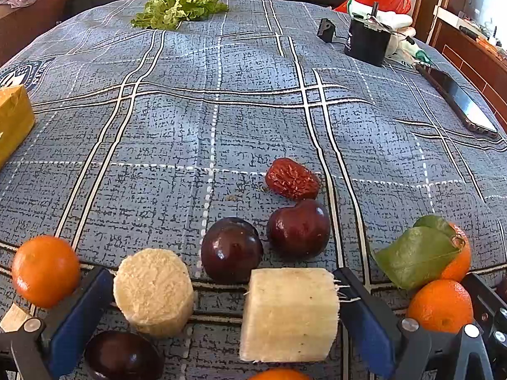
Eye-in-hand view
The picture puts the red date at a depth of thirteen centimetres.
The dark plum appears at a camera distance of seven centimetres.
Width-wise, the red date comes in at two centimetres.
